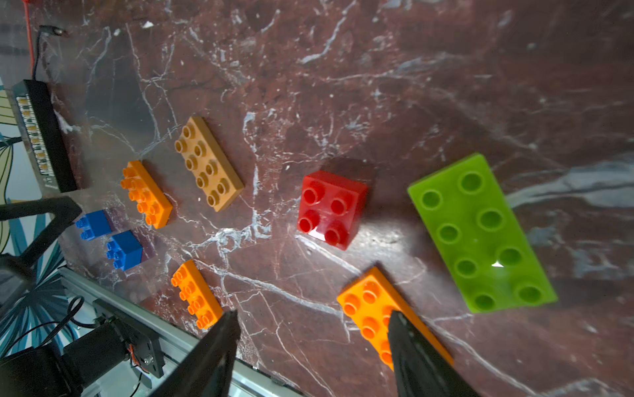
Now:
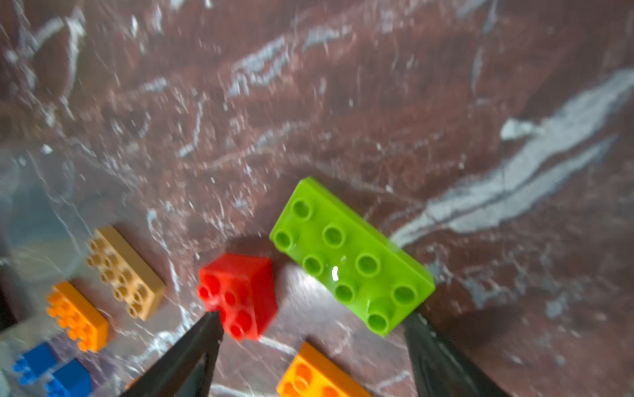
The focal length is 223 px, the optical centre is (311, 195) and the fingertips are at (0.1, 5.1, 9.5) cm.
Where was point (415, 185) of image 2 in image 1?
[566, 149]
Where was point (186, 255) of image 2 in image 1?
[275, 163]
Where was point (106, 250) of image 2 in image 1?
[197, 139]
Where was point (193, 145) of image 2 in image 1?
[321, 53]
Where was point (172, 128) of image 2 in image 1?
[302, 30]
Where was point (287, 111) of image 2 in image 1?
[448, 39]
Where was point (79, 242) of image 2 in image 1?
[161, 127]
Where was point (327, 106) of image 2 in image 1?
[500, 43]
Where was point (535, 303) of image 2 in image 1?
out of view
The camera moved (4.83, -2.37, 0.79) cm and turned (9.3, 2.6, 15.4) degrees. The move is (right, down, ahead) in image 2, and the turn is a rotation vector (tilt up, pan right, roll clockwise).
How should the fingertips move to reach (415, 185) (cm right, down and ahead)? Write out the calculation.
Same point in image 1: (566, 149)
Lens distortion: small
With the camera's turn undone = (566, 149) rotated by (-9.3, -2.6, -15.4) degrees = (520, 128)
Shift in x = 520 − 415 = 105 px
Pixels from centre = 520 − 311 = 209 px
Depth = (focal length × move right − pixels from centre × move ahead) / shift = (223 × 4.83 − 209 × 0.79) / 105 = (1077.09 − 165.11) / 105 = 911.98 / 105 = 8.7 cm
Right of the camera = (x − centre x) × depth / focal length = (415 − 311) × 8.7 / 223 = 4.1 cm
Down from the camera = (y − centre y) × depth / focal length = (185 − 195) × 8.7 / 223 = -0.4 cm
Offset = (right, down, depth) − fingertips = (4.1, -0.4, 8.7) − (0.1, 5.1, 9.5) = (4.0, -5.5, -0.8) cm
Between the fingers? no
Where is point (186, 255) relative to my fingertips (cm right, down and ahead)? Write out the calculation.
Same point in image 1: (275, 163)
Lens distortion: small
With the camera's turn undone = (275, 163) rotated by (-9.3, -2.6, -15.4) degrees = (262, 211)
Shift in x = 262 − 186 = 76 px
Pixels from centre = 262 − 311 = -49 px
Depth = (focal length × move right − pixels from centre × move ahead) / shift = (223 × 4.83 − (-49) × 0.79) / 76 = (1077.09 − (-38.71)) / 76 = 1115.8 / 76 = 14.7 cm
Right of the camera ≈ -8.3 cm
Down from the camera ≈ 3.7 cm
Offset = (right, down, depth) − fingertips = (-8.3, 3.7, 14.7) − (0.1, 5.1, 9.5) = (-8.4, -1.4, 5.2) cm
Between the fingers? no
